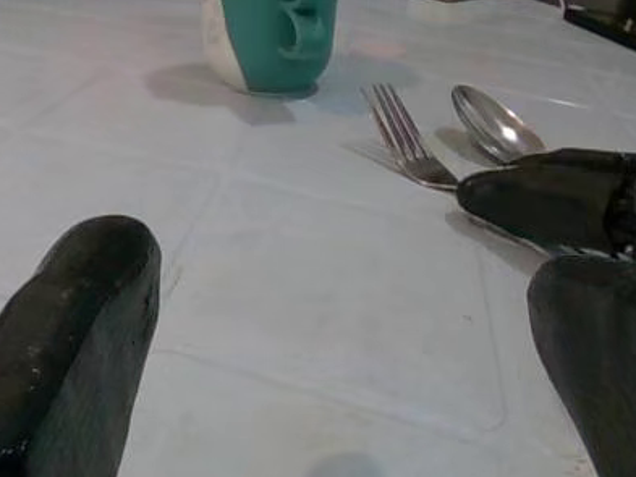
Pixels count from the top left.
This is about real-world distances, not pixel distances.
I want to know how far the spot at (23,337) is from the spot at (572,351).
Approx. 7.1 cm

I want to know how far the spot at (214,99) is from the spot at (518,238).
Approx. 19.1 cm

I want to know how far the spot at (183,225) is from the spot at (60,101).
Approx. 14.8 cm

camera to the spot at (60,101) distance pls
Approx. 34.6 cm

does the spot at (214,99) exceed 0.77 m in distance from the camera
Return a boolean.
False

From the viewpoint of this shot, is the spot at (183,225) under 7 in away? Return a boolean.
False

